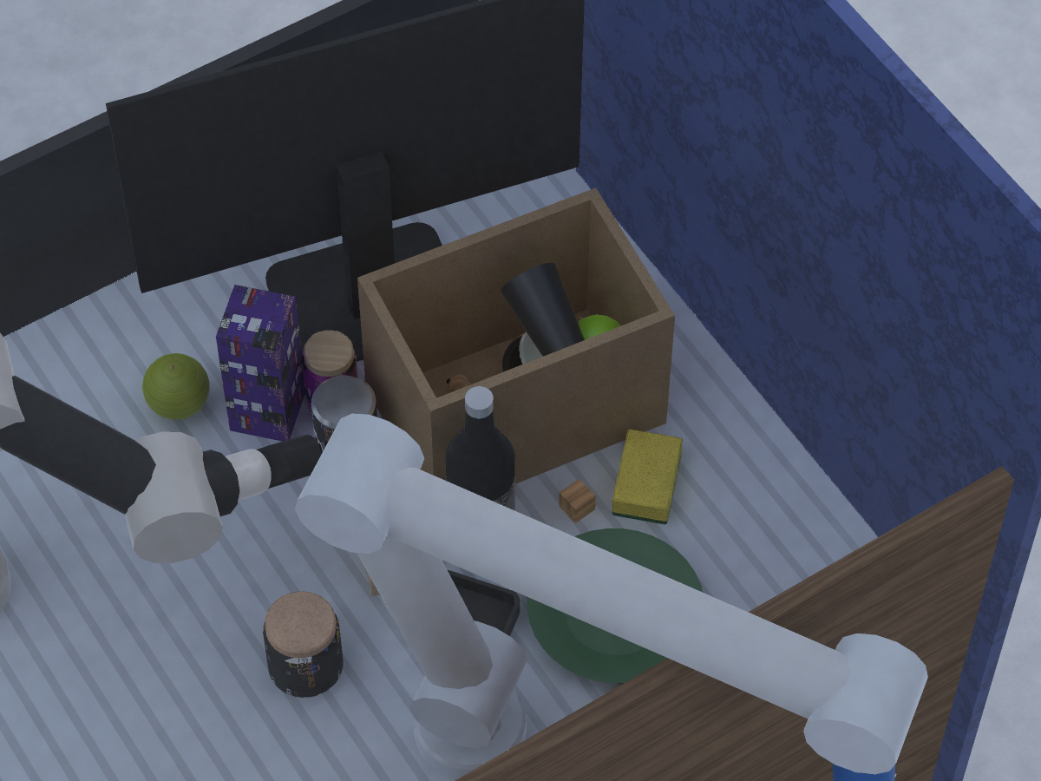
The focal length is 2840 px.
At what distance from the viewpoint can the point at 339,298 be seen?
3448mm

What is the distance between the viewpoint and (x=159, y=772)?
3105mm

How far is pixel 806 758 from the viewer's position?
3.19m

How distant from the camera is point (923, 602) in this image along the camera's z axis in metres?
3.04

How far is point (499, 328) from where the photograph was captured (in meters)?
3.40

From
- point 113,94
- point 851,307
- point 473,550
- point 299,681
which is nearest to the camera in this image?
point 473,550

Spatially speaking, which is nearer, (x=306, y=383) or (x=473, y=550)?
(x=473, y=550)

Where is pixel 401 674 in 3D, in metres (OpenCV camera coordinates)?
(-0.133, 0.317, 3.173)

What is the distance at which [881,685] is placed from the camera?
2.73 meters

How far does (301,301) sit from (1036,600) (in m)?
1.39

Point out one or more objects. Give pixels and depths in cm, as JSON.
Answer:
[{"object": "box", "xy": [261, 363], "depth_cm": 321.5}, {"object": "cup", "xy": [543, 308], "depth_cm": 321.8}]

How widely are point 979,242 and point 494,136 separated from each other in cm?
61.0

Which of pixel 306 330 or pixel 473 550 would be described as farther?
pixel 306 330

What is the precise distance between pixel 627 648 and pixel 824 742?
18.32 inches

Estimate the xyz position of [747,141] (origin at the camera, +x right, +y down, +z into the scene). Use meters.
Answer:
(0.269, -0.296, 3.373)

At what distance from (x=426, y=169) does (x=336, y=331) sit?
0.21 meters

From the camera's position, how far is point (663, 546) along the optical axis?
10.652 ft

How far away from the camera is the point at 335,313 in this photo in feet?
11.27
